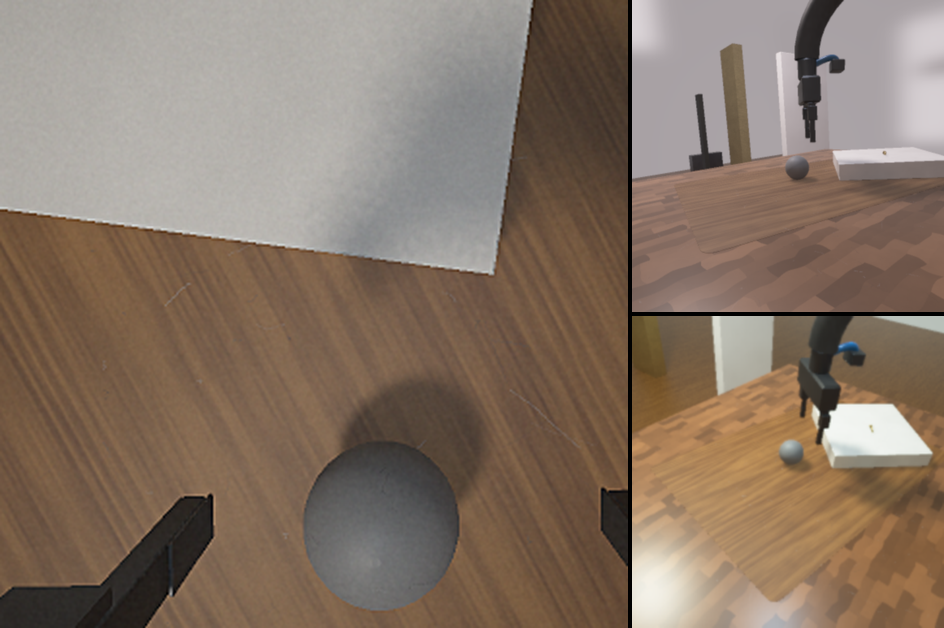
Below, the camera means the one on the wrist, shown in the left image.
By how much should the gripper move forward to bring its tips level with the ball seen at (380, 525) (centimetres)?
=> 3.8 cm
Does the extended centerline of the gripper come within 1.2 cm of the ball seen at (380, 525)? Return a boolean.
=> false
